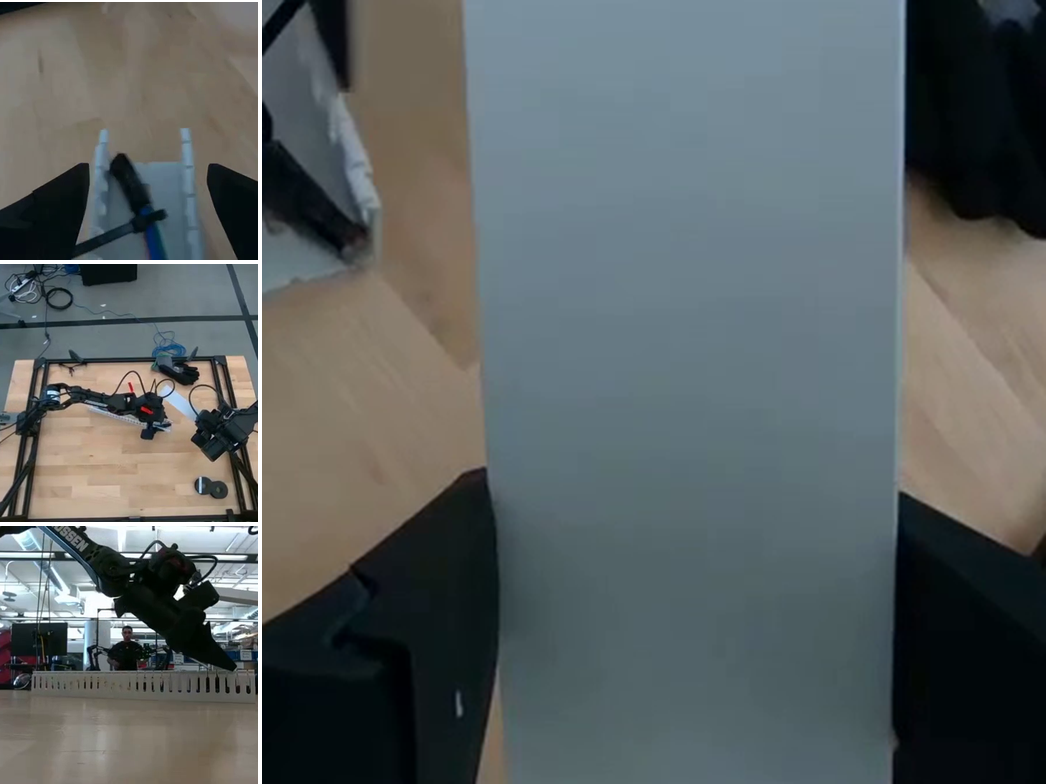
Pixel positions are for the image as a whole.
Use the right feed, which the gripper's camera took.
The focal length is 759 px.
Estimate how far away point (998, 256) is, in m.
0.335
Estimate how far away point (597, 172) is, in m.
0.087
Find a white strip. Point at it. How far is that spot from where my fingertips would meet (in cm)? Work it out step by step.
Where the fingertips would meet: pixel (676, 510), depth ~ 10.9 cm
White strip: pixel (683, 311), depth ~ 8.7 cm
Ahead = object depth - fingertip depth = 8.7 - 10.9 = -2.2 cm
Right of the fingertips ~ -0.1 cm
Down from the fingertips ~ -2.7 cm
Straight-line distance = sqrt(ahead**2 + right**2 + down**2) = sqrt((-2.2)**2 + (-0.1)**2 + (-2.7)**2) = 3.5 cm
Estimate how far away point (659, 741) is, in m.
0.095
